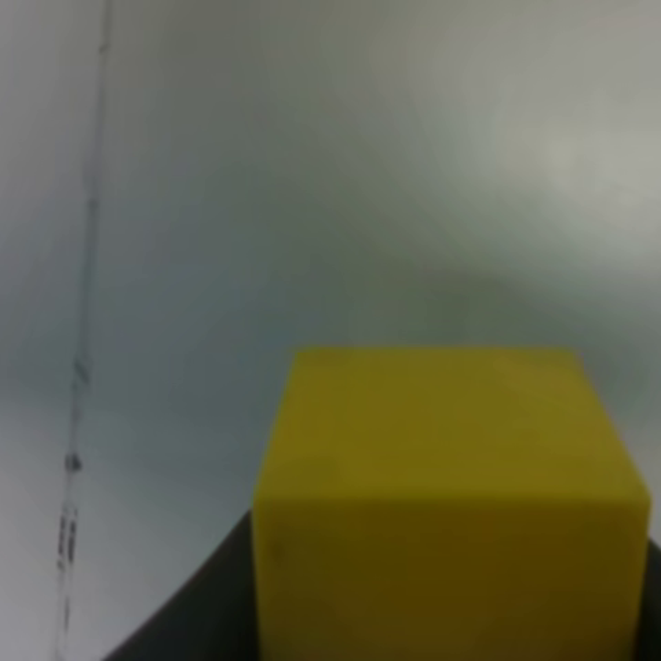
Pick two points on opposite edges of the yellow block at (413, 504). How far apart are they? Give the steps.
True span ≈ 4.0 cm
Edge pixels: (254, 504), (649, 504)
Span in pixels = 649 − 254 = 395 px
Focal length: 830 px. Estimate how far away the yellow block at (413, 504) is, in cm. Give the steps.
Depth = focal length × true span ÷ span in pixels = 830 × 4.0 ÷ 395 = 8.4 cm
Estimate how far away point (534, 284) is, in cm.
14.6
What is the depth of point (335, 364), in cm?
11.6
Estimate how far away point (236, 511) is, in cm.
16.0
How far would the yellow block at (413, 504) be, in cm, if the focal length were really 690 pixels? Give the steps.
Depth = focal length × true span ÷ span in pixels = 690 × 4.0 ÷ 395 = 7.0 cm
